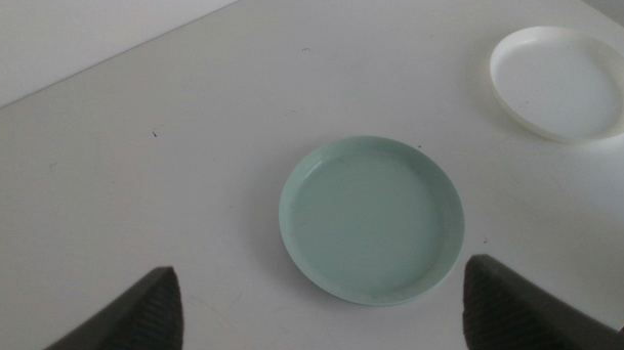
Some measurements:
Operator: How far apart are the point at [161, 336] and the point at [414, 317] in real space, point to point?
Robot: 14.8 inches
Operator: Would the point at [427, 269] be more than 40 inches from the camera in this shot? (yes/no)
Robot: No
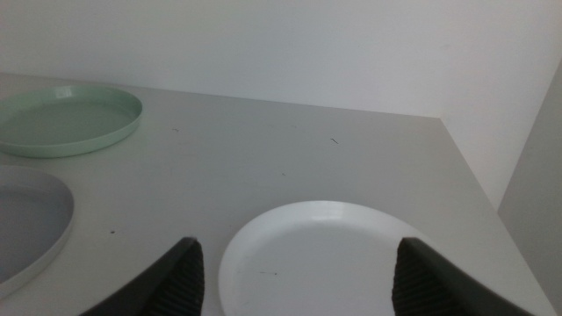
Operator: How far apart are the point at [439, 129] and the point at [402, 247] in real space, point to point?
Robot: 21.8 inches
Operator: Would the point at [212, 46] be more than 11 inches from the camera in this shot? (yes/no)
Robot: Yes
